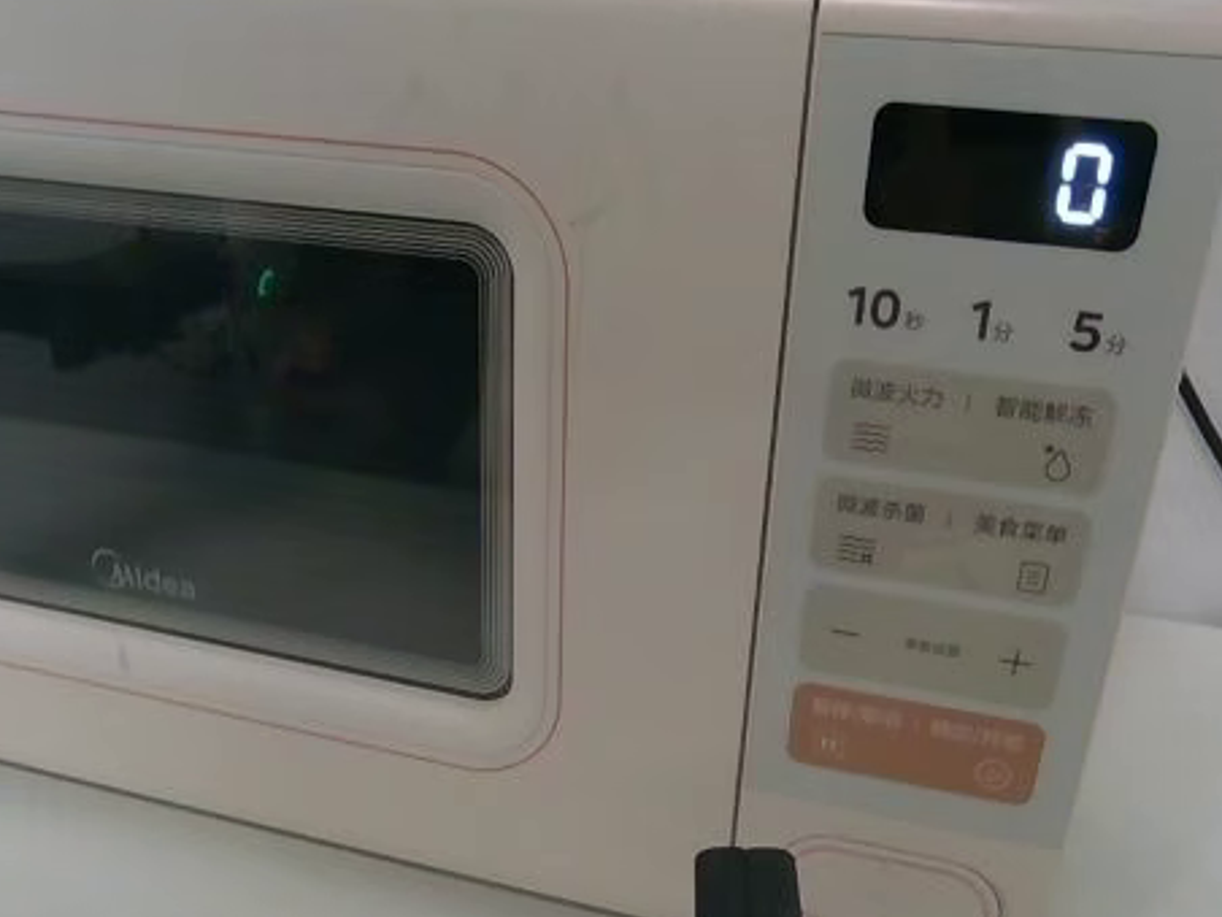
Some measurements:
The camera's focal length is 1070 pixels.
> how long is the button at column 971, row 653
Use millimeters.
58
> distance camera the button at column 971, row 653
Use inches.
9.6
